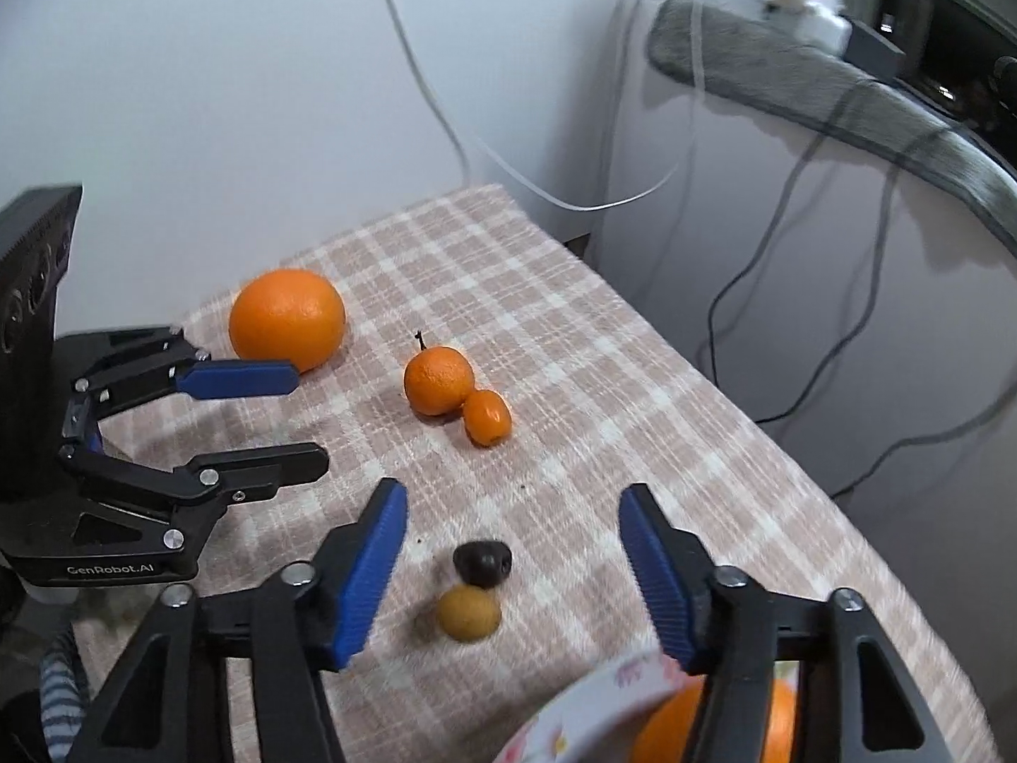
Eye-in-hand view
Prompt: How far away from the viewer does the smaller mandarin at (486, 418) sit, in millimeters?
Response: Approximately 214 mm.

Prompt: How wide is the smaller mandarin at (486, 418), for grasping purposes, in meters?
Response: Roughly 0.024 m.

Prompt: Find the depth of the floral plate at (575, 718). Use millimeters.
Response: Roughly 123 mm.

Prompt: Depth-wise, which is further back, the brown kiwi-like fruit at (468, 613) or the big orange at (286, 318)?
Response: The farther one is the big orange.

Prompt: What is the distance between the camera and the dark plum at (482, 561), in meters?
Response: Looks like 0.169 m.

